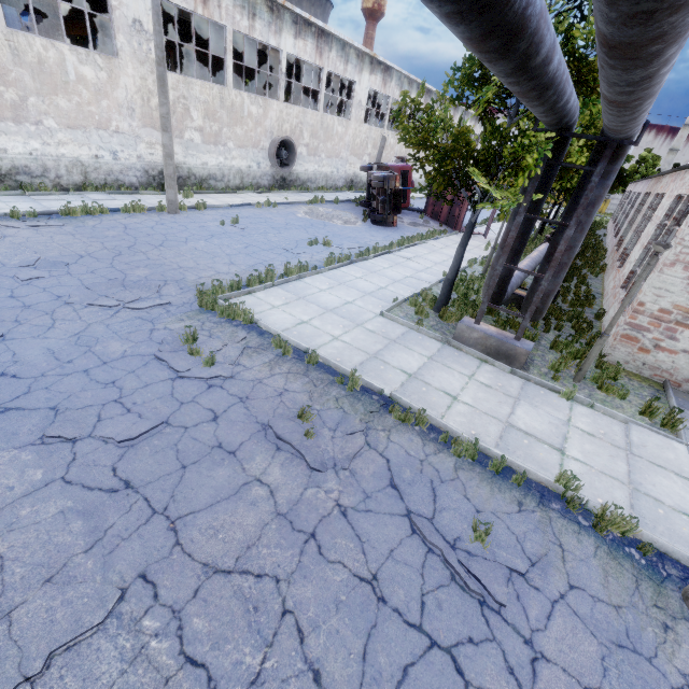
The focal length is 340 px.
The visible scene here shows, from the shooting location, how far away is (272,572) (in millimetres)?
3666

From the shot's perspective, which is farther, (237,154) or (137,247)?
(237,154)

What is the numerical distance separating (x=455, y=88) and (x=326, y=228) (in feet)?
33.5

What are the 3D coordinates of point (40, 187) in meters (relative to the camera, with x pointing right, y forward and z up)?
(-12.70, 14.39, 6.54)

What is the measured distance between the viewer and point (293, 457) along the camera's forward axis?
197 inches

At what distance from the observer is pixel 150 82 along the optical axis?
53.3 ft

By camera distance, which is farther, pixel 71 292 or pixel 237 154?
pixel 237 154

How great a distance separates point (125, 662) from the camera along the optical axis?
2.90m

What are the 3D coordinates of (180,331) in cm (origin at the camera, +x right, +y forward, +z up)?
(-342, 718, 28)

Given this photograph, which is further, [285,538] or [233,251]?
[233,251]

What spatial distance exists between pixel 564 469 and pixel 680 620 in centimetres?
185

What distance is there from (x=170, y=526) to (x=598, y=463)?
21.8 ft

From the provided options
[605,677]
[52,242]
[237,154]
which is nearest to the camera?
[605,677]

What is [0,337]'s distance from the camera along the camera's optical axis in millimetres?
6121

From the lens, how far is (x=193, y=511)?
4.07m

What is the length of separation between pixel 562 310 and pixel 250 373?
460 inches

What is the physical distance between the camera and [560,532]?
4.66 m

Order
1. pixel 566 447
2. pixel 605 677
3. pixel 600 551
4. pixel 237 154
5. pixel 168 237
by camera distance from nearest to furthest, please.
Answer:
pixel 605 677
pixel 600 551
pixel 566 447
pixel 168 237
pixel 237 154

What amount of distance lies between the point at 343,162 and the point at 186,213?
18.9 metres

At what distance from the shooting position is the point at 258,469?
4715 mm

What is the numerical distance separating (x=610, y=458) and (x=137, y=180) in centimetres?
2171

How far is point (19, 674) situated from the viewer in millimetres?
2715

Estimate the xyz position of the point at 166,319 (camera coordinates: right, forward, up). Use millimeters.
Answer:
(-3950, 7637, 561)
